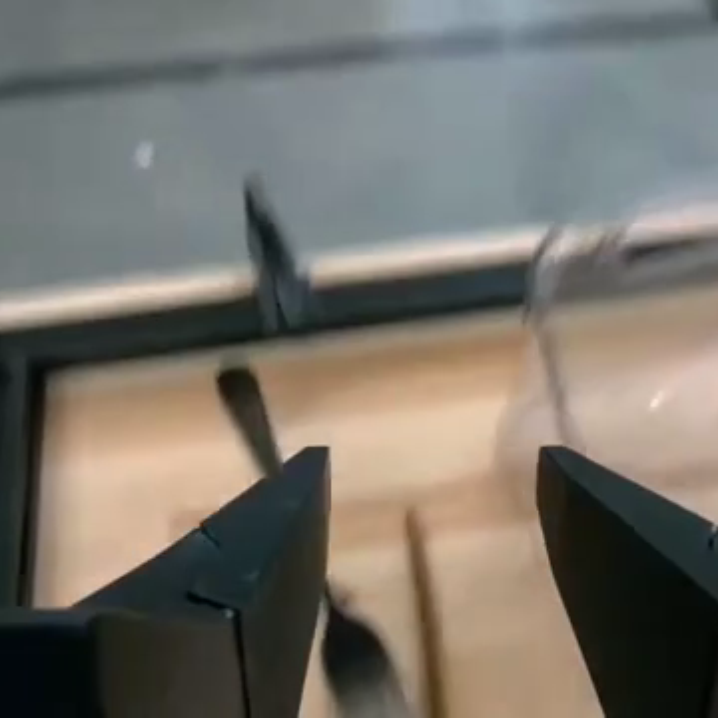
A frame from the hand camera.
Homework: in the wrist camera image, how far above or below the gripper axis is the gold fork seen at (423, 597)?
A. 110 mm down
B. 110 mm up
A
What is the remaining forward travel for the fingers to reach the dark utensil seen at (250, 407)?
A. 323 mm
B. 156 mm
B
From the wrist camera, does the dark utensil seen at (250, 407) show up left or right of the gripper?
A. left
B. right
A
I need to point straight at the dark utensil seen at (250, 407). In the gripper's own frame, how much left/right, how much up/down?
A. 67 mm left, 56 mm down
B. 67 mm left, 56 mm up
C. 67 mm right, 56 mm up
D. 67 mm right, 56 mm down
A
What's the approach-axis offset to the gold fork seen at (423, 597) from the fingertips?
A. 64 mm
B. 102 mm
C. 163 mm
B
